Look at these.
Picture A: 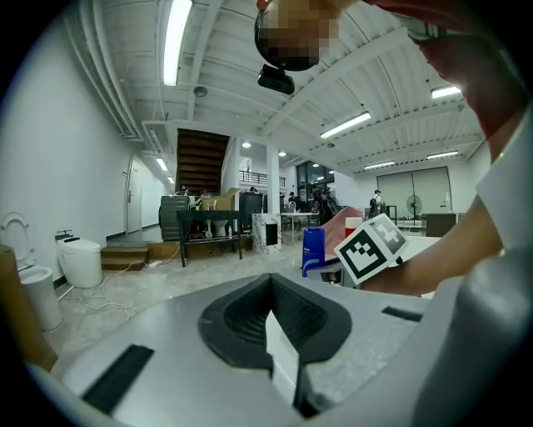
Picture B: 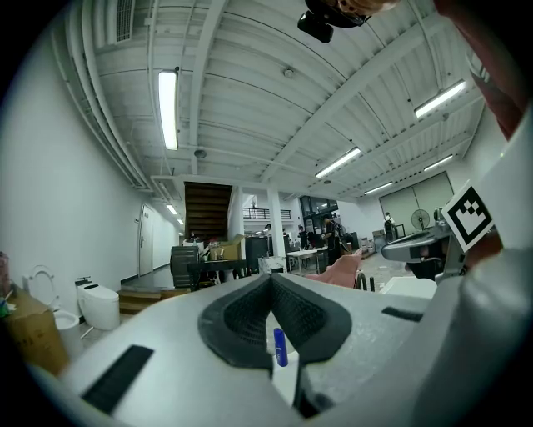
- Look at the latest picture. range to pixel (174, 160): 2.27 metres.
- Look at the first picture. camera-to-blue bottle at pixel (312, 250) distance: 0.27 metres.
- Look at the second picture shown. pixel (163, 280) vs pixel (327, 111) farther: Pixel (163, 280).
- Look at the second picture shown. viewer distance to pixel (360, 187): 4.64 metres.
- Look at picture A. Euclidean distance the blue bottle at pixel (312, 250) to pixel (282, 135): 3.69 metres.
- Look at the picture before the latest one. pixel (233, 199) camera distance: 2.79 metres.
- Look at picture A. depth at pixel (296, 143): 3.65 metres.
